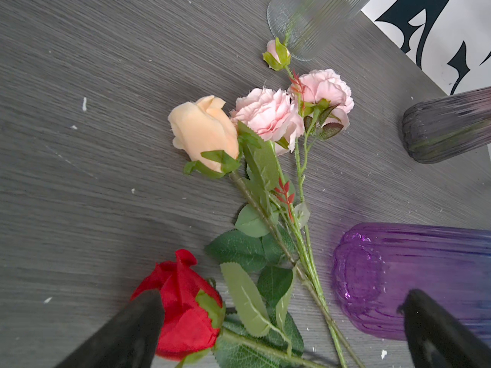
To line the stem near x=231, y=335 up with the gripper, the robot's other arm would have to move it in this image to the right.
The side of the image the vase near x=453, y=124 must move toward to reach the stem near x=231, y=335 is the left.
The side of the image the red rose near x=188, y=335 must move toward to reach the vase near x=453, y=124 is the right.
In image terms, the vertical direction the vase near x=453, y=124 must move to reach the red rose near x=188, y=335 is down.
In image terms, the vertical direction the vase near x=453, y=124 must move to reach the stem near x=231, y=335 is down.
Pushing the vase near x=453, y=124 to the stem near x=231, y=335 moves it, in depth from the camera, closer
